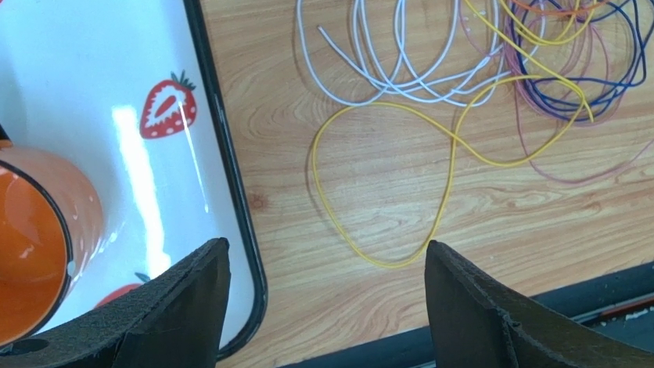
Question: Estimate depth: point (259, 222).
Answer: Its depth is about 332 millimetres.

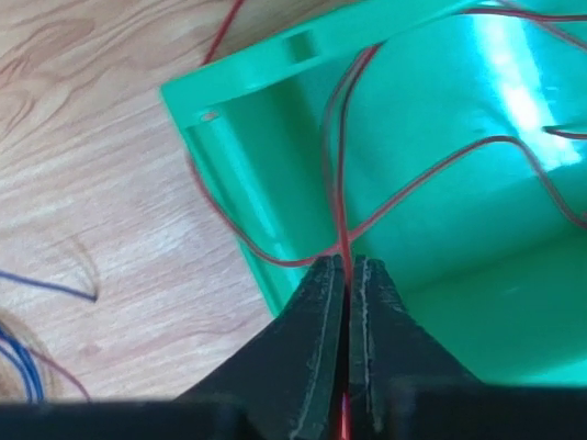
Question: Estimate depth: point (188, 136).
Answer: Its depth is about 230 millimetres.

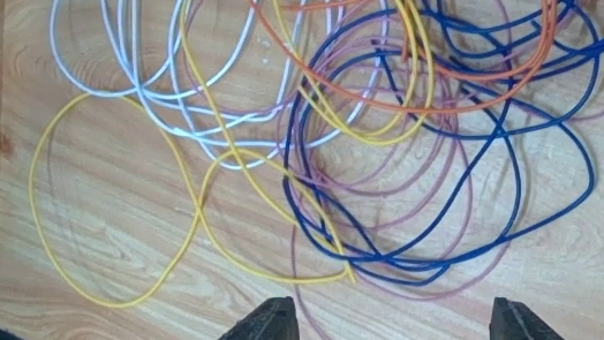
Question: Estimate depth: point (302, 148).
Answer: Its depth is about 340 millimetres.

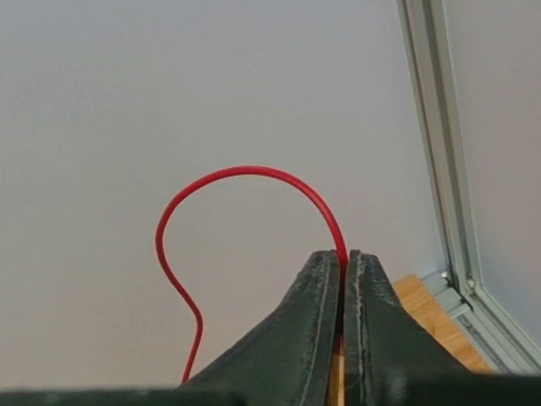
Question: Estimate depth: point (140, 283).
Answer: Its depth is about 670 millimetres.

